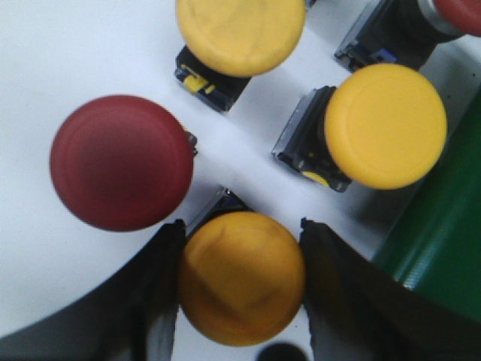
Query: Which horizontal direction does the red button located at (122,157) take toward the yellow button located at (386,125) in this image, right or left?
Result: right
Query: Does the yellow button located at (386,125) measure narrower than 3 inches? (Y/N)
Result: Y.
Query: Is the red button located at (122,157) too wide to fit between gripper fingers that open to 0.93 inches? (Y/N)
Result: Y.
